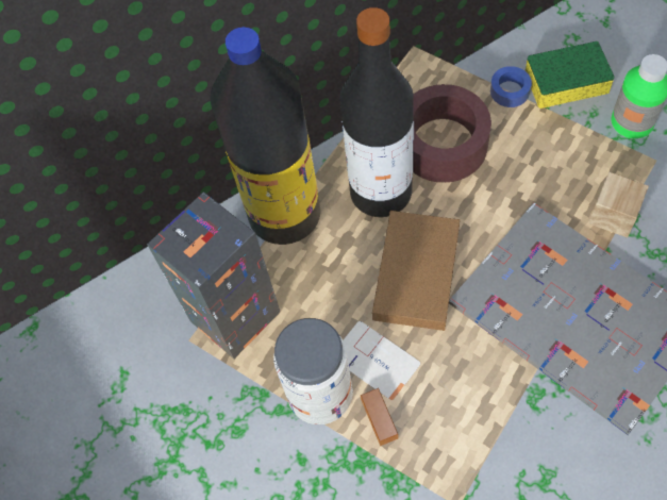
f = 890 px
Q: 200 cm — is the spot at (323, 380) closer than that to the camera? (Y/N)
A: Y
Q: Which is farther out, the block at (379, 417) or the spot at (155, 100)?
A: The spot at (155, 100)
Q: So how far away from us is the book at (580, 316) in this picture?
A: Approximately 97.4 cm
Q: Is the box at (416, 270) nearer than 190 cm to the camera or not? (Y/N)
A: Y
